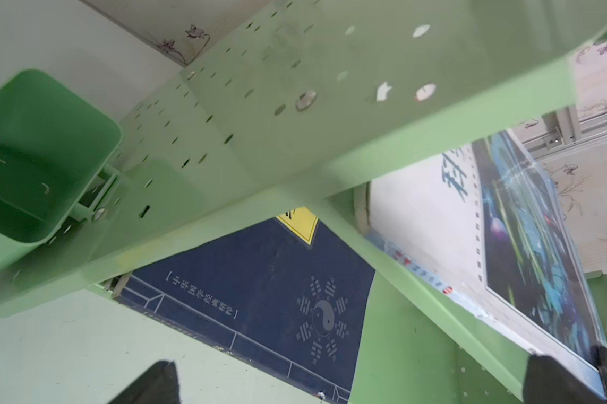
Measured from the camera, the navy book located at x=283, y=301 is 24.6 centimeters away.
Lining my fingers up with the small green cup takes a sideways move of 24.2 centimeters left.
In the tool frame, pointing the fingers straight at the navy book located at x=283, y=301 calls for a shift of 4.7 centimeters left and 9.6 centimeters down.
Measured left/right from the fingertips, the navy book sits 4.7 centimeters left.
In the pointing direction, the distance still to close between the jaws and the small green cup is 16.6 centimeters.
